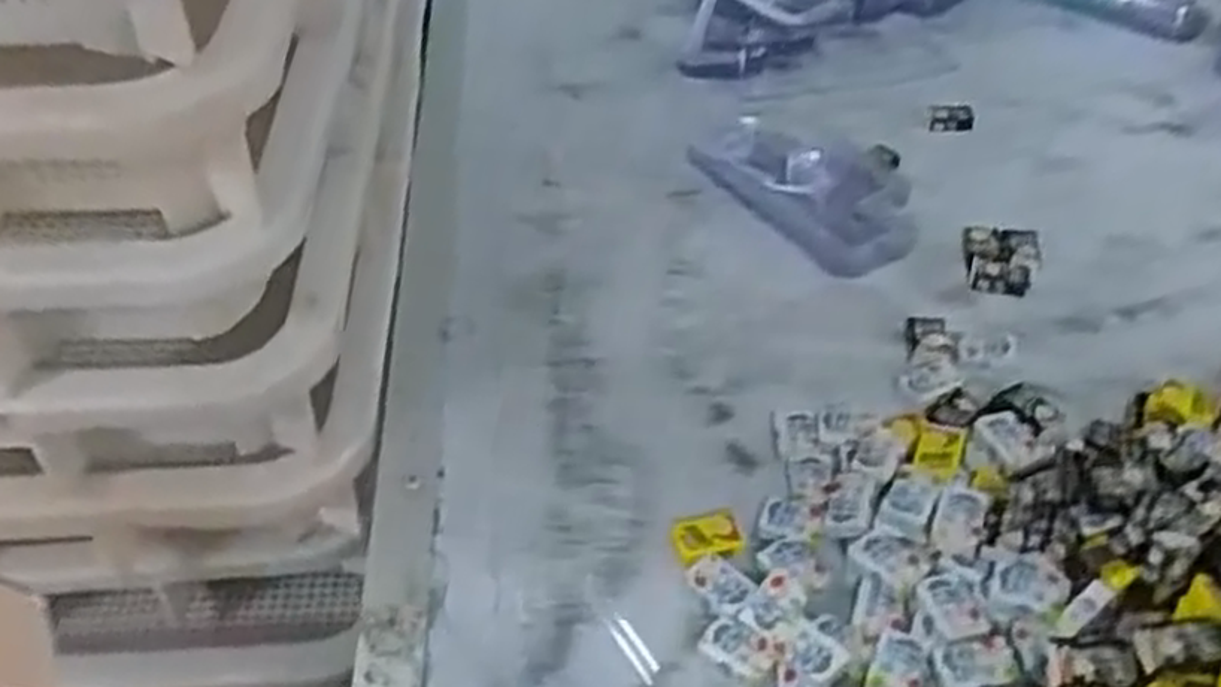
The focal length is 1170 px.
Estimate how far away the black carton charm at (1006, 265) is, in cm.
57.2
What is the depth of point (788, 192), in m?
0.618
